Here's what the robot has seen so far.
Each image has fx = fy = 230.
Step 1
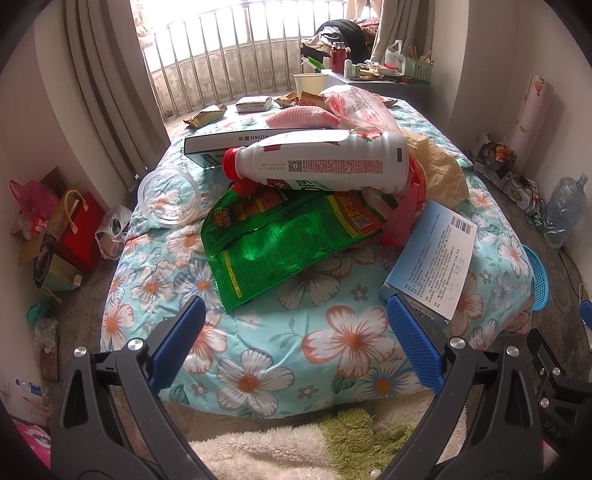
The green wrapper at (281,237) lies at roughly 22.2 cm from the camera.
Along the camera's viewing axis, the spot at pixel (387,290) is 18.1 cm out.
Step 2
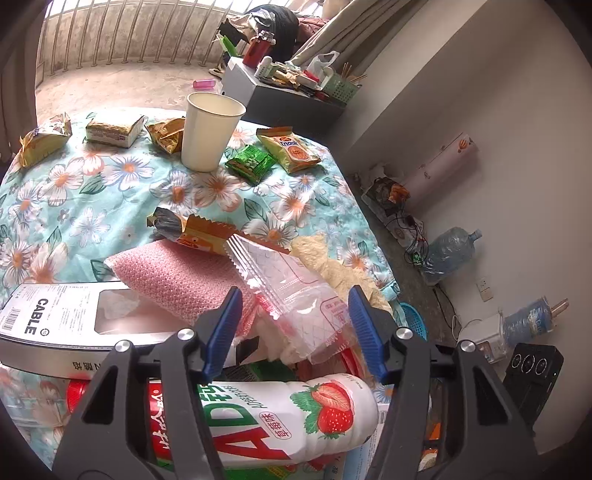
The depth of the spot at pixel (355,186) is 148.2 cm.
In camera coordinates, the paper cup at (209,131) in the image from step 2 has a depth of 21.5 cm.
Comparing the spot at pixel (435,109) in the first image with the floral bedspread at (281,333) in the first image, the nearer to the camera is the floral bedspread at (281,333) in the first image.
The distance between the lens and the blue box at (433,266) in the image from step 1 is 18.3 cm.
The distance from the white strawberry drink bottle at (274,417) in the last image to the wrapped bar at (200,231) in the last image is 11.6 cm.
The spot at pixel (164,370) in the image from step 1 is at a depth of 6.2 cm.
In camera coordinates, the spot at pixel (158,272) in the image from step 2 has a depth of 11.2 cm.
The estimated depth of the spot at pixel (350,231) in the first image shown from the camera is 22.1 cm.
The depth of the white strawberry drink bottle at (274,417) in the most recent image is 9.2 cm.
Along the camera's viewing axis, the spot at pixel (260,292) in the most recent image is 11.4 cm out.
